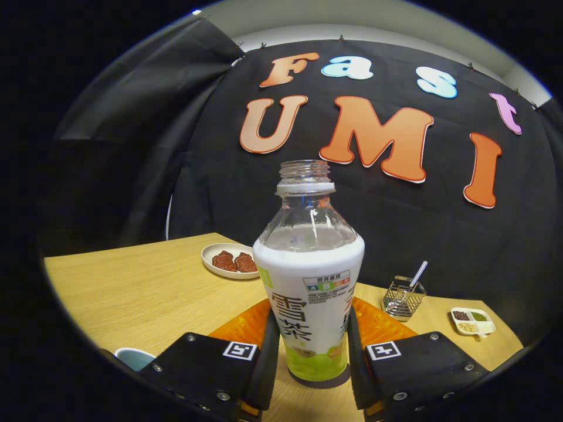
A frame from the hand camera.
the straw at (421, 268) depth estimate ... 13.3 in
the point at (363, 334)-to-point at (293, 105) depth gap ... 21.5 in
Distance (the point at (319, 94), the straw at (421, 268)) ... 28.6 in
